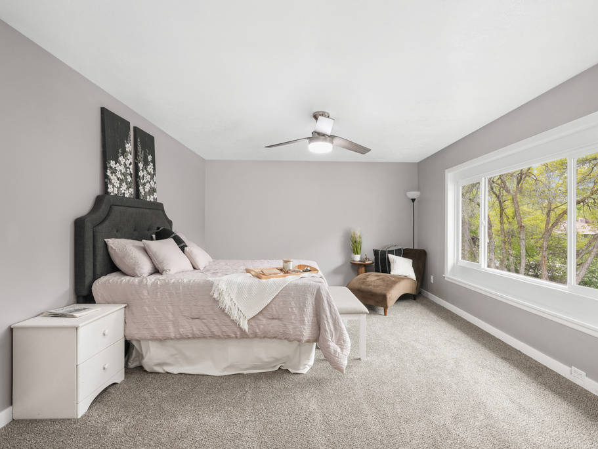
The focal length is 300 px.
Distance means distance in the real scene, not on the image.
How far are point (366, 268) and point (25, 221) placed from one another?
4.53 metres

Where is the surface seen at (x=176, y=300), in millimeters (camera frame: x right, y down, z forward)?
(-942, 591, 2342)

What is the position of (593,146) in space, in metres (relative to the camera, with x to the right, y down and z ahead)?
(2.34, -0.62, 2.28)

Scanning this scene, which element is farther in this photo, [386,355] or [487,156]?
[487,156]

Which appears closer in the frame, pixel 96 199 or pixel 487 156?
pixel 96 199

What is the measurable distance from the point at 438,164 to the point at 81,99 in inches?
175

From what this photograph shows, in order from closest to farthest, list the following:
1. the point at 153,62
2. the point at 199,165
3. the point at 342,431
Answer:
1. the point at 342,431
2. the point at 153,62
3. the point at 199,165

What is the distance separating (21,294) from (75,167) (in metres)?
0.96

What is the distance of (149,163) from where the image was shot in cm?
333

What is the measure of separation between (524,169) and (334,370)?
2.90 meters

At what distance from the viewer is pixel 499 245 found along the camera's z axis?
11.7 ft

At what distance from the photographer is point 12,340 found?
1862 mm

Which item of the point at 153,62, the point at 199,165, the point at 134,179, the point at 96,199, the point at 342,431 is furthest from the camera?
the point at 199,165

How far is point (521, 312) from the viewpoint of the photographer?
2761mm

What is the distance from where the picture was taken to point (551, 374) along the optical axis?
7.61ft

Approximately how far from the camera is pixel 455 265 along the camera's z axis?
4.27 metres

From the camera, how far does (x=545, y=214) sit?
288 cm

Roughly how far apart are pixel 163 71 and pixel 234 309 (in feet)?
6.20

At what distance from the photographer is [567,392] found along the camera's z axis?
2057 millimetres

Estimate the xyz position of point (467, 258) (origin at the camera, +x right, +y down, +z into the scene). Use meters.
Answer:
(2.41, 0.49, 4.17)

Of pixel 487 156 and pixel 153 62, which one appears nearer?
pixel 153 62

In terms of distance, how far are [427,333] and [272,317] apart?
1929mm

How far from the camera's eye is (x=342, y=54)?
2006 mm
